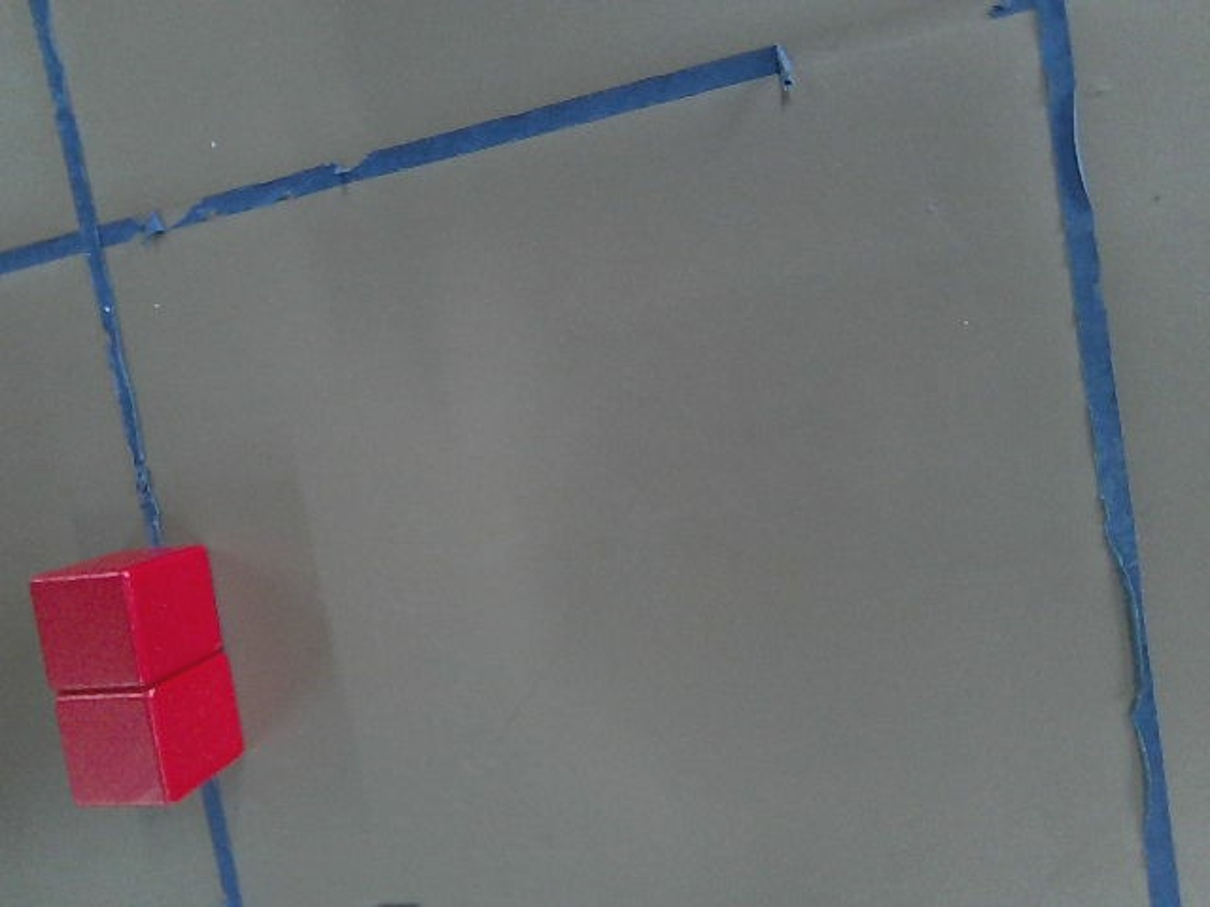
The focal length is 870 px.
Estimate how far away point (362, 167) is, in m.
0.359
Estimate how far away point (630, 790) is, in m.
0.363
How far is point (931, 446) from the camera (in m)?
0.322
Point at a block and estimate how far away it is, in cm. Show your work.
Pixel: (140, 747)
Opposite edges: (140, 691), (170, 802)
Size in pixels = sqrt((170 - 140)^2 + (802 - 691)^2) = 115 px
True size ≈ 4.8 cm
Distance = focal length * true size / size in pixels = 870 * 4.8 / 115 = 36.3 cm
